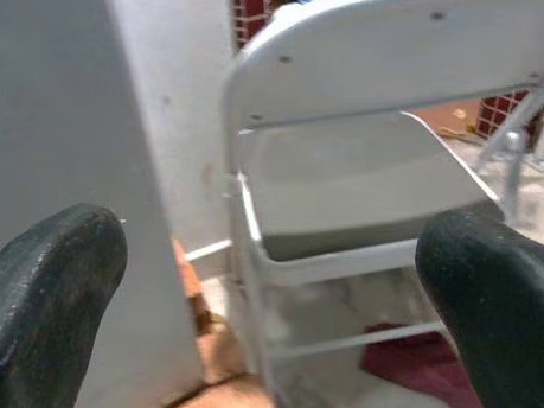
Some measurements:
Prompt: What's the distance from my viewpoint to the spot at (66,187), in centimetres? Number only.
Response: 44

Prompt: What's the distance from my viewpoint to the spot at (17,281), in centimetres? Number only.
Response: 6

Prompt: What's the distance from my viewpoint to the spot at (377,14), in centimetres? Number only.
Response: 44

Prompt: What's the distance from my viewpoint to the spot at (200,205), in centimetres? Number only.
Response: 103

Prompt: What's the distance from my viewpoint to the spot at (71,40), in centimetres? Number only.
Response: 39

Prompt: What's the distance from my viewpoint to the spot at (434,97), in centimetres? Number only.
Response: 60

